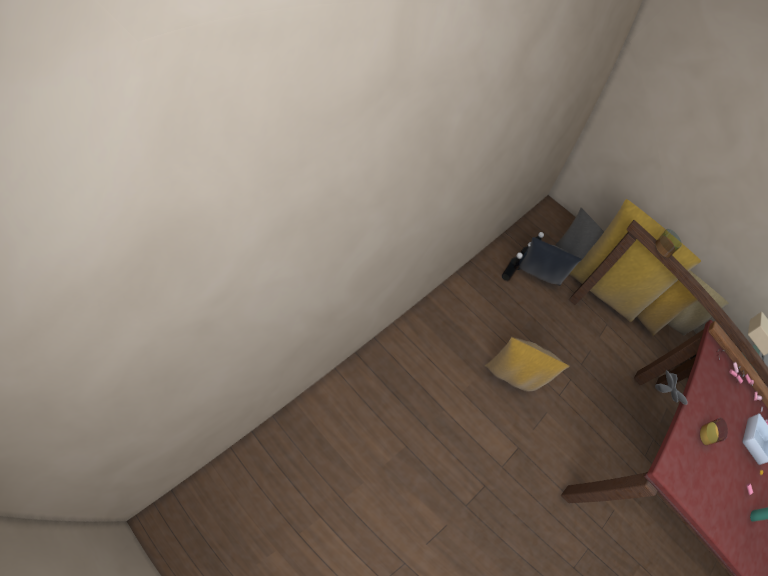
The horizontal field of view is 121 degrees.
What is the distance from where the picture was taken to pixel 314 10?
0.470m

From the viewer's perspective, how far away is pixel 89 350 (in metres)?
0.595

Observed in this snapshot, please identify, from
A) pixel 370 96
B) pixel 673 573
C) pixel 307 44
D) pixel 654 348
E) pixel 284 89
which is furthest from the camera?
pixel 654 348

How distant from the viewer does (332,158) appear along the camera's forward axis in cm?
78.4

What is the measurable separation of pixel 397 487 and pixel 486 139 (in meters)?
1.602

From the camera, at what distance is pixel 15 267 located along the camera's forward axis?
36.4 cm

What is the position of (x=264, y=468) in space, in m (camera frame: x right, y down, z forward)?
(-0.589, 0.889, 1.579)

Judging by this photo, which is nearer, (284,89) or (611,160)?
(284,89)

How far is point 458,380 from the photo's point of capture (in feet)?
6.290

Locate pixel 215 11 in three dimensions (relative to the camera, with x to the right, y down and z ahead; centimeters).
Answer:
(-23.5, -38.5, 36.7)

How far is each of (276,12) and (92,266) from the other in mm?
522

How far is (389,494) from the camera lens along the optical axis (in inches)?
61.95

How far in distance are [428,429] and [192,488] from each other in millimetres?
1261

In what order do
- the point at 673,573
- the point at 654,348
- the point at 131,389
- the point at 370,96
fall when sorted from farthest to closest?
the point at 654,348 → the point at 673,573 → the point at 131,389 → the point at 370,96

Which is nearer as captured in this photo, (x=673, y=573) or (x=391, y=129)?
(x=391, y=129)

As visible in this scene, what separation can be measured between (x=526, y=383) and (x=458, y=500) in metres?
0.682

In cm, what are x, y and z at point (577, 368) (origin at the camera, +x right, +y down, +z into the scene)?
(119.8, 49.8, 200.2)

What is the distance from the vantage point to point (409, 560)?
1.399 meters

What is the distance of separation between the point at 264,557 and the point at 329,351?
42.79 inches

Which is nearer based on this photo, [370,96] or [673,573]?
[370,96]

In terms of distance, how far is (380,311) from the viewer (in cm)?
178.2

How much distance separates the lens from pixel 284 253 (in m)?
0.908

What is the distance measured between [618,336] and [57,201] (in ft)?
9.149
